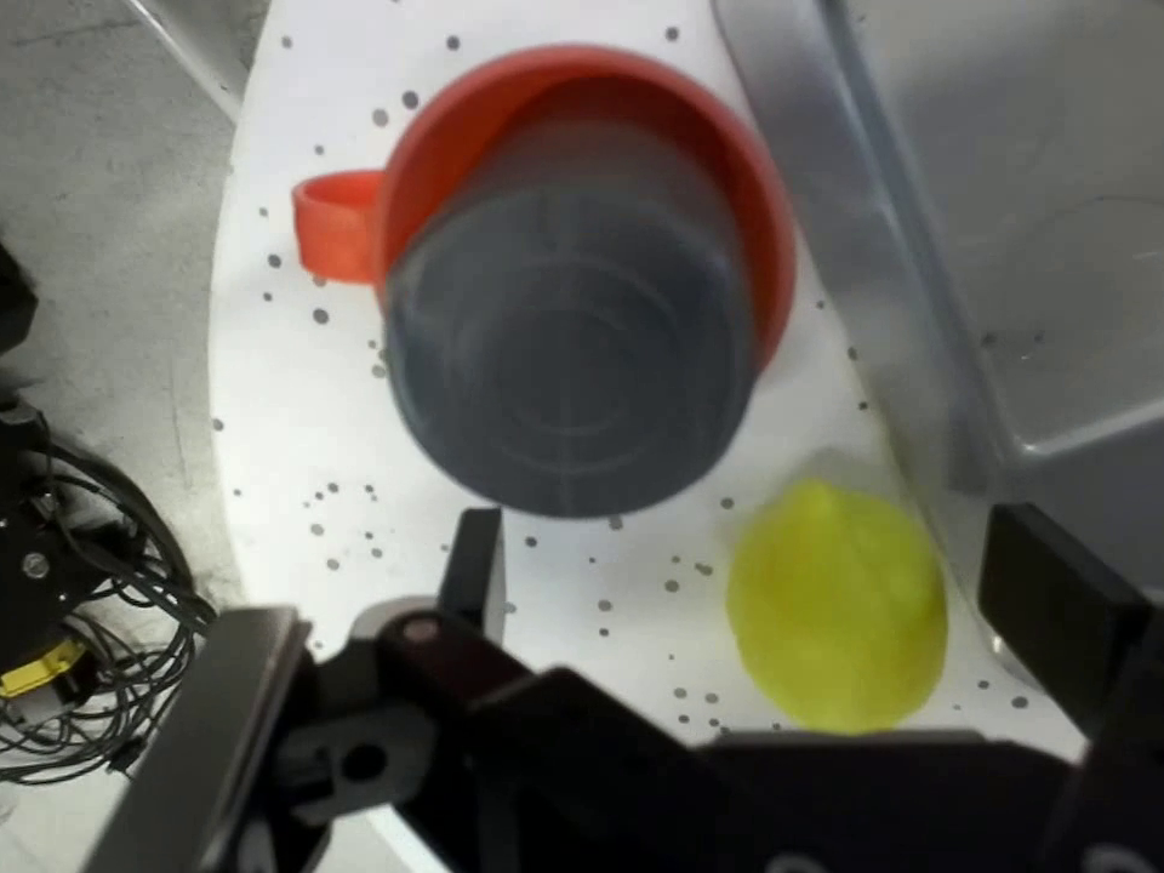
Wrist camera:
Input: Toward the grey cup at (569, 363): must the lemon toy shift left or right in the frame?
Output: left
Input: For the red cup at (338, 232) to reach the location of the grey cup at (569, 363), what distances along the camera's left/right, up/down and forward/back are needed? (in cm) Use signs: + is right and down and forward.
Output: [+3.5, +2.2, -3.5]
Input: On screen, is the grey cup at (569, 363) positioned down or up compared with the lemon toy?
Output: up
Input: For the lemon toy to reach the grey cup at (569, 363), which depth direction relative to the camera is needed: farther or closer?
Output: closer
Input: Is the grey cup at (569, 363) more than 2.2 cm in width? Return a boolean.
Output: True
